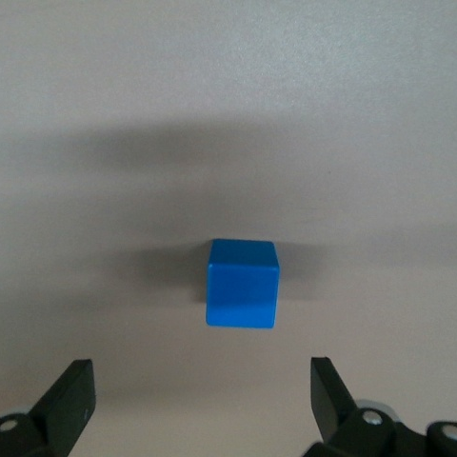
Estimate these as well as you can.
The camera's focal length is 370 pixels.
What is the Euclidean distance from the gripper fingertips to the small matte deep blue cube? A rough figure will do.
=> My estimate: 100 millimeters.
